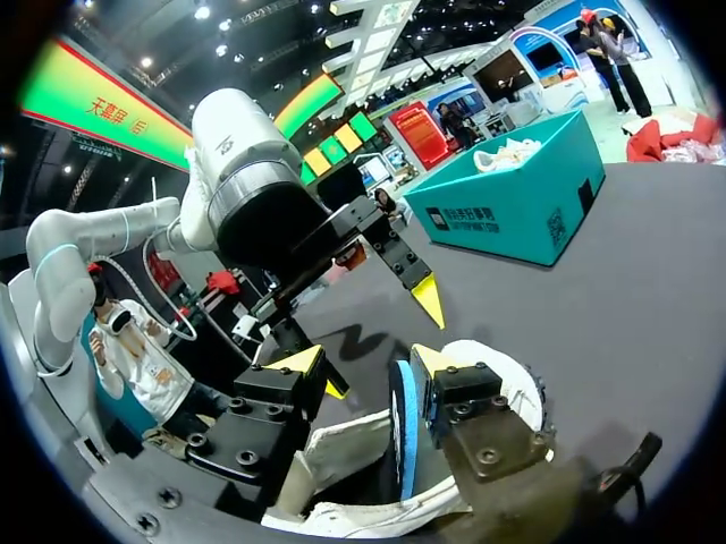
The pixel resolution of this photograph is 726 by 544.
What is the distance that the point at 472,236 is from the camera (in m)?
0.40

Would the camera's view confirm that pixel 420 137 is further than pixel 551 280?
Yes

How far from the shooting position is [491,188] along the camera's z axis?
27.4cm

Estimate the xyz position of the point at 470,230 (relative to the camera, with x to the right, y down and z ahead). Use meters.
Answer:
(0.177, -0.053, 0.392)

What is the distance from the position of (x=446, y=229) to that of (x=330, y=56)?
6.74m

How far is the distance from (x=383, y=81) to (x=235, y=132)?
822.2cm

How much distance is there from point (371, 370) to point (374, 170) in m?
6.91

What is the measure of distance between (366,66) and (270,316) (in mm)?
7835

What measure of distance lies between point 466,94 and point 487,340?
24.832 ft

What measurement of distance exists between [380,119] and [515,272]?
25.582ft

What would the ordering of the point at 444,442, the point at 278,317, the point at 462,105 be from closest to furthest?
the point at 444,442 → the point at 278,317 → the point at 462,105

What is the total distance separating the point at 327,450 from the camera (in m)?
0.12

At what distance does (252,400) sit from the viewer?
0.226 feet

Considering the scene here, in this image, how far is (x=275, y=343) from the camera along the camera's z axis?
697 millimetres

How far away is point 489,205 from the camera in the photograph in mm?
300

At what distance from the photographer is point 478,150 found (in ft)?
1.88

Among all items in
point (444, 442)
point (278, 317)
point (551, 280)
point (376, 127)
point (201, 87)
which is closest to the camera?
point (444, 442)

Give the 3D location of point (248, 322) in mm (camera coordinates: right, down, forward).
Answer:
(-1057, 544, 1900)

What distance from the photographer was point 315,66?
4.62m

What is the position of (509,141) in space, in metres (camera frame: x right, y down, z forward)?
(0.314, -0.266, 0.418)

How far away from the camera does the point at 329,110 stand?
6.27 metres

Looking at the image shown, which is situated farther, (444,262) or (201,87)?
(201,87)

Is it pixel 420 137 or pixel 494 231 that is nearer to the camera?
pixel 494 231
